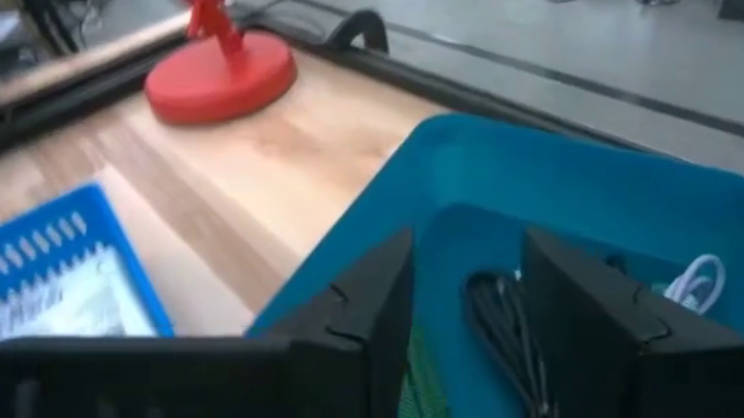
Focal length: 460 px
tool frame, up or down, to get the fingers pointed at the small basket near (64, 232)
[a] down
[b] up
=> a
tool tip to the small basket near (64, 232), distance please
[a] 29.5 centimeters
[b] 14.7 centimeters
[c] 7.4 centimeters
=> a
